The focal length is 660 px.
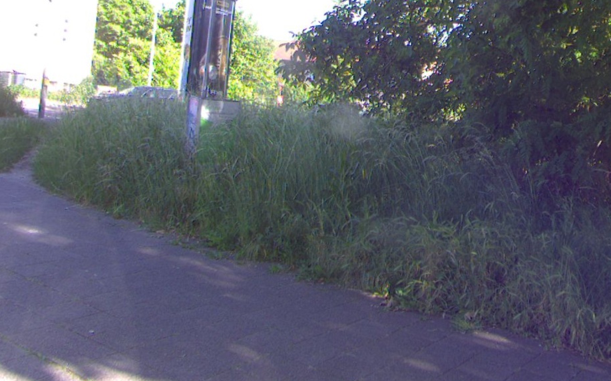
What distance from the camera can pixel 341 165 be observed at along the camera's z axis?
6.52 m

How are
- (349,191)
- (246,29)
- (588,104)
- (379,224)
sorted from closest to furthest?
1. (379,224)
2. (349,191)
3. (588,104)
4. (246,29)

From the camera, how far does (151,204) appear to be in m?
7.29

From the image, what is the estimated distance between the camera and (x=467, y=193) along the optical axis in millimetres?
7063

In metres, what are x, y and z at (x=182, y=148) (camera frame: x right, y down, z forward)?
(-1.51, -0.52, 8.64)

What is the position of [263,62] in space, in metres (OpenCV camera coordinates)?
(-2.89, -8.81, 47.73)

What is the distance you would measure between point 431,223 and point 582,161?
12.1 feet

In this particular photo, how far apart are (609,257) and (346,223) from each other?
2.49m

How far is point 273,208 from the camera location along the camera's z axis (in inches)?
258

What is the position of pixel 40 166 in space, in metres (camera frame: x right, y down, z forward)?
(-3.26, -0.32, 9.02)

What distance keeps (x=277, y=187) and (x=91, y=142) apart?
2.57 metres

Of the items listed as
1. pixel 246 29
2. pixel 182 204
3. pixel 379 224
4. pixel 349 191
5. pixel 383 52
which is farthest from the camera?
pixel 246 29

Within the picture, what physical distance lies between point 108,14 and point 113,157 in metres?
59.4

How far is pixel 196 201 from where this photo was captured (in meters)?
7.14

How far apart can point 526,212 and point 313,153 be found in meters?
2.40

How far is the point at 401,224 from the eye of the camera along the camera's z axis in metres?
5.56

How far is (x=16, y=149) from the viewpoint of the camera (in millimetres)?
10896

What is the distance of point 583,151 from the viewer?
22.4 feet

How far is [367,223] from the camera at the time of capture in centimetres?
593

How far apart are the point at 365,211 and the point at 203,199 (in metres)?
1.80

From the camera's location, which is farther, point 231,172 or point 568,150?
point 568,150

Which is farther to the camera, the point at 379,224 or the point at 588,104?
the point at 588,104

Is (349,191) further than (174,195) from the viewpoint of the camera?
No
